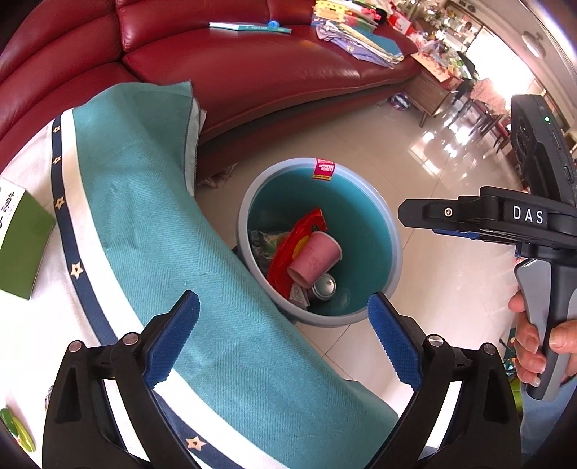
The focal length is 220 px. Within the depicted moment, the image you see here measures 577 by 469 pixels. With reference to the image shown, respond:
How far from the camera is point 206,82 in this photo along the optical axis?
37.2 cm

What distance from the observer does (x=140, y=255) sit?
0.503 feet

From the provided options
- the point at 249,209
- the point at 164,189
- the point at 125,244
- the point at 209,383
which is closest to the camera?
the point at 209,383

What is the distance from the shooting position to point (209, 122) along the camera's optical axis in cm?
39.4

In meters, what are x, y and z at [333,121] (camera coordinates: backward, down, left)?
(-1.048, -0.599, -0.272)

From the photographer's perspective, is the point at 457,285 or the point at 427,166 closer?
the point at 457,285

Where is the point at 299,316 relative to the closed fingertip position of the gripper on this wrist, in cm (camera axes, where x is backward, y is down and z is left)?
(-8.4, 4.8, -1.8)

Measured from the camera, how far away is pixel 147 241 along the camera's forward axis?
6.26 inches

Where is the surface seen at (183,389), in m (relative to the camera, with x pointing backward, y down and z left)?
(-0.121, 0.114, 0.073)

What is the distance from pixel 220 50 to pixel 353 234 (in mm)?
598

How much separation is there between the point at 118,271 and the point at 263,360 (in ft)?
0.447

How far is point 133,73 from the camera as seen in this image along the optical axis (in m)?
0.392

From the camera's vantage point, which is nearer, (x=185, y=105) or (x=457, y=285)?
(x=185, y=105)

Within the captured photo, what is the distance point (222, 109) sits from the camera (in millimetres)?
401

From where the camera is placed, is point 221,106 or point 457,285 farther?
point 457,285

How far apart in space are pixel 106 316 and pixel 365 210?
36.1 centimetres

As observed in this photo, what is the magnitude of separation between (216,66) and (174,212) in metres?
0.450

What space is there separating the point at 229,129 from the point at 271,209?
0.863 ft

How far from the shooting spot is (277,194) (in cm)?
33.1

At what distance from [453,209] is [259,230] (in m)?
0.316

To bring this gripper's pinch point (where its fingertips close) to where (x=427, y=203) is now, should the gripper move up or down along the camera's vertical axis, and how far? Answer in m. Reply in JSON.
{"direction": "up", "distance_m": 0.053}

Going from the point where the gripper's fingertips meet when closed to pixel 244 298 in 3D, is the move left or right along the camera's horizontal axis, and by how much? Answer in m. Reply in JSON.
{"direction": "left", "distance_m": 0.028}

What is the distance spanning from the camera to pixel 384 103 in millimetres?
1368

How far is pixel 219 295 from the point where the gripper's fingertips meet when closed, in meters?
0.055

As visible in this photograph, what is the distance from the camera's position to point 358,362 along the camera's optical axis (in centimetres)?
60.0

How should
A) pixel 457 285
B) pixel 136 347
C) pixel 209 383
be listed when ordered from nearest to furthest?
pixel 136 347
pixel 209 383
pixel 457 285

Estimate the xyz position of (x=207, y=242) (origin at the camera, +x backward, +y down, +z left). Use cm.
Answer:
(-17.2, 0.7, 6.0)
